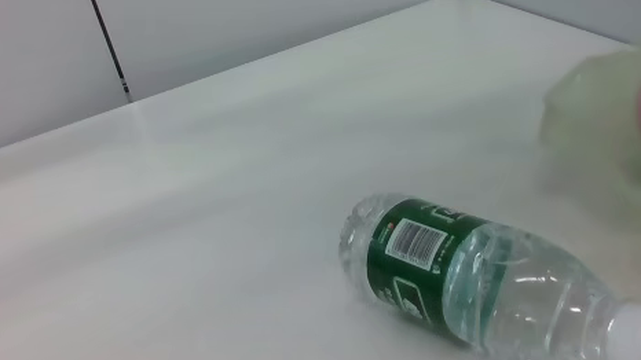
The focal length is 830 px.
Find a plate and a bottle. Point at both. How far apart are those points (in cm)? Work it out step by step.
Plate: pixel (599, 110), depth ≈ 56.5 cm
Bottle: pixel (495, 296), depth ≈ 39.3 cm
Gap in the image plane ≈ 13.0 cm
Depth gap = 56.5 - 39.3 = 17.2 cm
Straight-line distance = √(gap in the image plane² + depth gap²) = √(13.0² + 17.2²) = 21.6 cm
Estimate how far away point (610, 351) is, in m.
0.360
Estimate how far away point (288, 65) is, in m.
0.896
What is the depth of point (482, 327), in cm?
39.7
